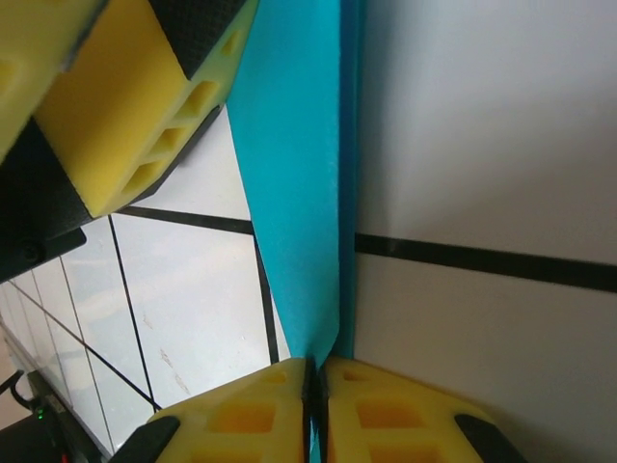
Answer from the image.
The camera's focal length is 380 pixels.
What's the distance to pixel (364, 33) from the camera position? ~65 mm
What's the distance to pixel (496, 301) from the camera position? ~62 mm
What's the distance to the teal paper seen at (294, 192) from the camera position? ~79 mm
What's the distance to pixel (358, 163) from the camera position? ~71 mm
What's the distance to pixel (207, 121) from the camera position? ~93 mm
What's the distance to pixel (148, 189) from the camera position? ~102 mm
